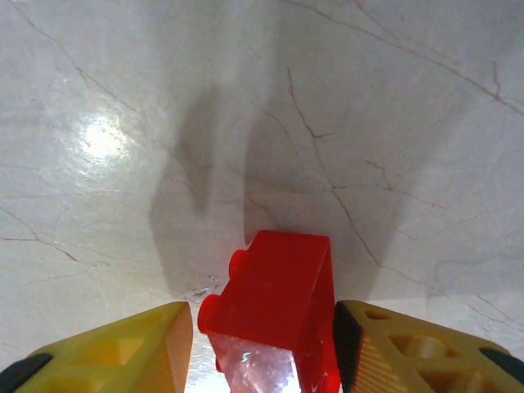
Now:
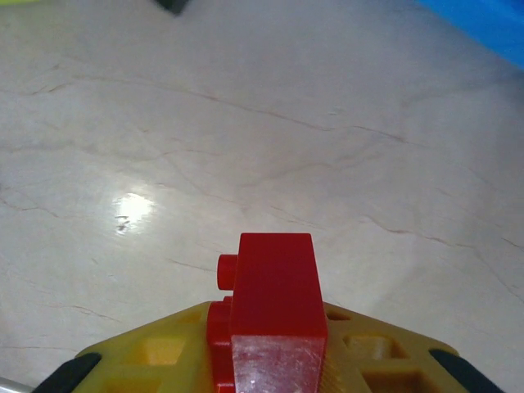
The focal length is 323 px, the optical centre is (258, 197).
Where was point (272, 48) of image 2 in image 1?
out of view
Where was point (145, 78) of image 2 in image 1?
[371, 15]
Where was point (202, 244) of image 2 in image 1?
hidden
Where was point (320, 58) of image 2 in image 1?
out of view
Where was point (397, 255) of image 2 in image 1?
out of view
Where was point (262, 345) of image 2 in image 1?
moved
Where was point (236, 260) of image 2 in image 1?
on the gripper
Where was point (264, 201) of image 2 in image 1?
[470, 289]
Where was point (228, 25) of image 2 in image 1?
out of view
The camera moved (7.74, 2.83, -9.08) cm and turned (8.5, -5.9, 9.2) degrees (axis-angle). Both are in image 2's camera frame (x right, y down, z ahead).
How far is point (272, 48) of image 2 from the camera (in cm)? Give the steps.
In image 1: out of view, so can't triangulate
Depth by eye ≈ 14.8 cm
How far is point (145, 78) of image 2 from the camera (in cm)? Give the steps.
In image 1: (371, 15)
Lens distortion: small
With the camera's turn undone = (371, 15) rotated by (-8.5, 5.9, -9.2) degrees = (374, 51)
Shift in x = 374 - 145 = 229 px
Pixels from centre = 374 - 258 = 116 px
Depth = (focal length × move right - pixels from centre × move ahead) / shift = (323 × 7.74 - 116 × (-9.08)) / 229 = (2500.02 - (-1053.28)) / 229 = 3553.3 / 229 = 15.5 cm
